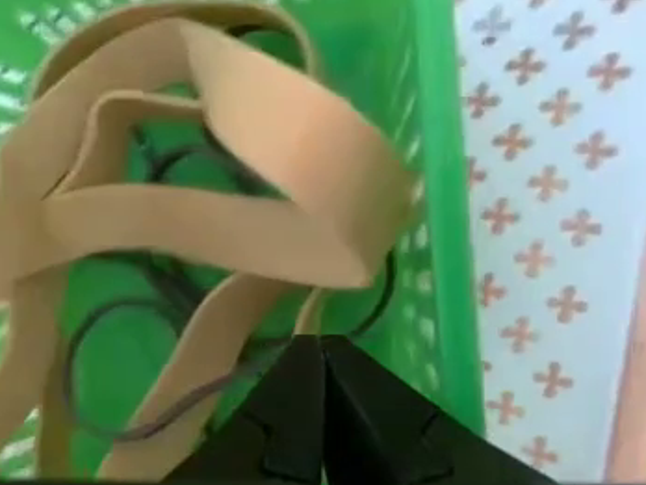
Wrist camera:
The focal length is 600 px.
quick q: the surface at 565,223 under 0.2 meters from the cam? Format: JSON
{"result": true}
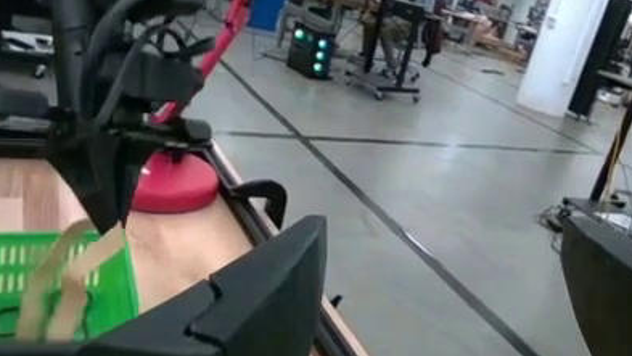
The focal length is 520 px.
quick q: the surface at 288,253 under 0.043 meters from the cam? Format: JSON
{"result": false}
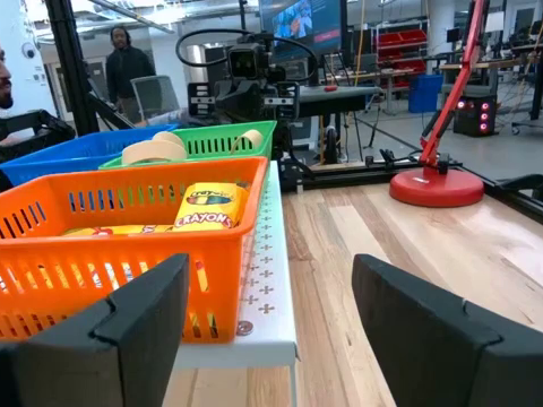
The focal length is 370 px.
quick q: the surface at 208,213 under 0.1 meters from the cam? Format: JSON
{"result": false}
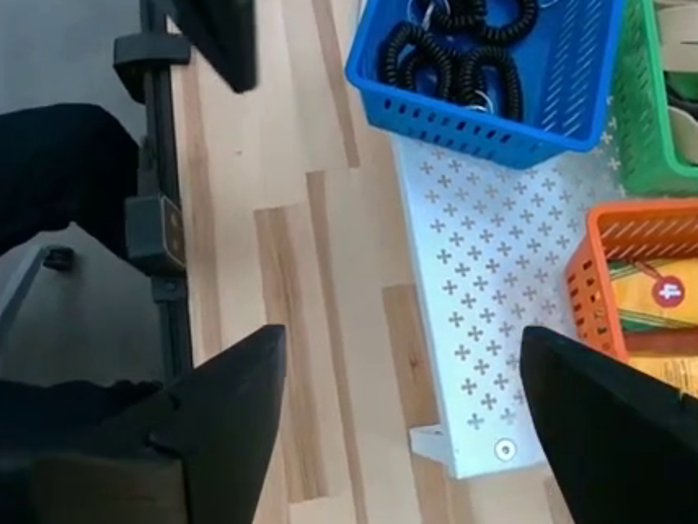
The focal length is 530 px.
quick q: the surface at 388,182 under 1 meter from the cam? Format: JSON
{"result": true}
